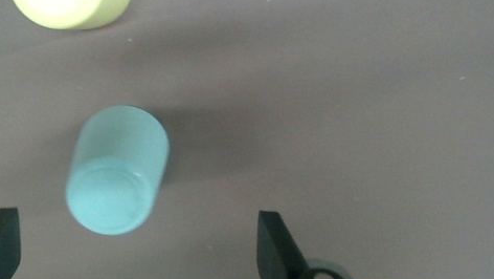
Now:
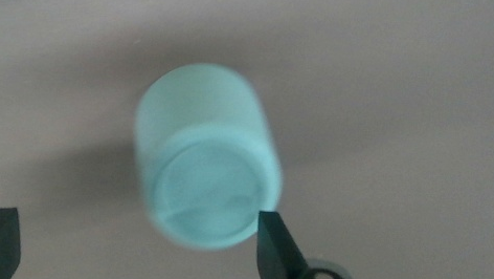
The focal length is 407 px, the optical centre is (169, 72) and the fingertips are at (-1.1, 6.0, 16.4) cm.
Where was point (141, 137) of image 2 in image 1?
[76, 157]
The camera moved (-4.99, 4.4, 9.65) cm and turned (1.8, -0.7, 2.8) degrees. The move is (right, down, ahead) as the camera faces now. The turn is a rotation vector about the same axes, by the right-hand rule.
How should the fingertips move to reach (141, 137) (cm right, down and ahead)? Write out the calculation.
Same point in image 1: (76, 157)
Lens distortion: small
Without the rotation = (76, 157) rotated by (-1.8, 0.7, -2.8) degrees = (85, 175)
Shift in x = 85 − 141 = -56 px
Pixels from centre = 85 − 169 = -84 px
Depth = (focal length × move right − pixels from centre × move ahead) / shift = (407 × (-4.99) − (-84) × 9.65) / (-56) = (-2030.93 − (-810.6)) / (-56) = -1220.33 / (-56) = 21.8 cm
Right of the camera = (x − centre x) × depth / focal length = (141 − 169) × 21.8 / 407 = -1.5 cm
Down from the camera = (y − centre y) × depth / focal length = (137 − 72) × 21.8 / 407 = 3.5 cm
Offset = (right, down, depth) − fingertips = (-1.5, 3.5, 21.8) − (-1.1, 6.0, 16.4) = (-0.4, -2.5, 5.4) cm
Between the fingers? no
